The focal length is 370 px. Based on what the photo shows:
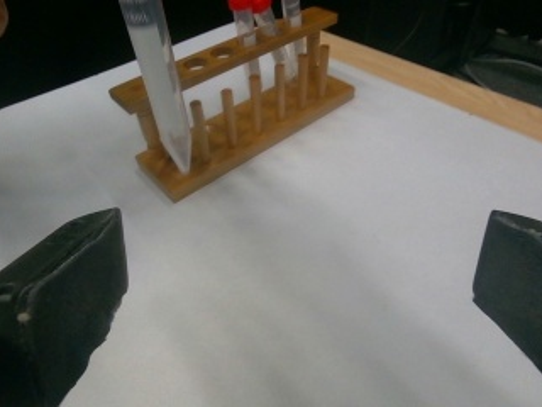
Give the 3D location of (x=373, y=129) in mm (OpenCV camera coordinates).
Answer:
(104, -75, 379)

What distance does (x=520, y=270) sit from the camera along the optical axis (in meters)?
0.07

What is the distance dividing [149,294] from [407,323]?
174mm

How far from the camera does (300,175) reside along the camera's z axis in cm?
33.7

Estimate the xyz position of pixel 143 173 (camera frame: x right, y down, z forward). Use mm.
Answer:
(-122, -28, 348)

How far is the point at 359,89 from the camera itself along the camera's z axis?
43.6 cm

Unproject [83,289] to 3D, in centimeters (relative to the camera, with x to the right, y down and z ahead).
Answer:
(-3.6, 1.6, 6.9)

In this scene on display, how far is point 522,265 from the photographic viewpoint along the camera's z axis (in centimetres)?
7.3

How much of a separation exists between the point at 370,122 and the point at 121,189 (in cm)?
25.7

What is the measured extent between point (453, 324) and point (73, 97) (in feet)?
1.56

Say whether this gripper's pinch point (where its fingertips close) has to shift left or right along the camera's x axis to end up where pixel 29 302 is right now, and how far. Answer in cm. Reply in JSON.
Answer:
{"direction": "left", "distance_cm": 4.4}

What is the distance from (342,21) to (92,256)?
1.63 meters

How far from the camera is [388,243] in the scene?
280 mm

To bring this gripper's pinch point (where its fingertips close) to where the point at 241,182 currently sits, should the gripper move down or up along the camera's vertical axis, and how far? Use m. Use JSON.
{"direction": "up", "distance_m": 0.026}

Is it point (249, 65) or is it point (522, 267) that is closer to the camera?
point (522, 267)

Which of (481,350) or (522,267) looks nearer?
(522,267)

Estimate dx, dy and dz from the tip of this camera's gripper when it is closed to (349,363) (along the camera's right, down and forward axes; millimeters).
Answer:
(41, 89, 107)

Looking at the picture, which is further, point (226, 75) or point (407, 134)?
point (226, 75)

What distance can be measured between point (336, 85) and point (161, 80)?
29.1 centimetres

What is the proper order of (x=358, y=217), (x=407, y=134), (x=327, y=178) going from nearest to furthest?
(x=358, y=217), (x=327, y=178), (x=407, y=134)

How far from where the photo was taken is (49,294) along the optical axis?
0.197 feet

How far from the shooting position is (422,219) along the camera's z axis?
29.4cm

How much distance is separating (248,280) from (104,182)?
0.18 m

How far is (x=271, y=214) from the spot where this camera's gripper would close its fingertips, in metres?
0.19

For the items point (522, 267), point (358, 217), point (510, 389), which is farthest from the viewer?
point (358, 217)

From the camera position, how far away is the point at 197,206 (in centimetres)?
31.5

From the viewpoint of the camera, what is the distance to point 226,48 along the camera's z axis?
33.2 cm
